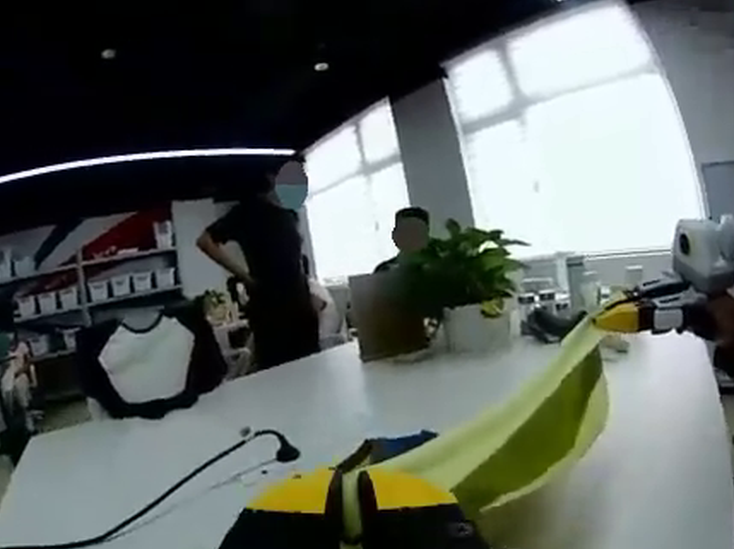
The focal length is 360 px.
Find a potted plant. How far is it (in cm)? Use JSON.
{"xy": [457, 279], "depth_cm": 94.8}
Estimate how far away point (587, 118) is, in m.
1.760
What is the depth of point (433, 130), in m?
2.717
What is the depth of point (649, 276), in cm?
168.7
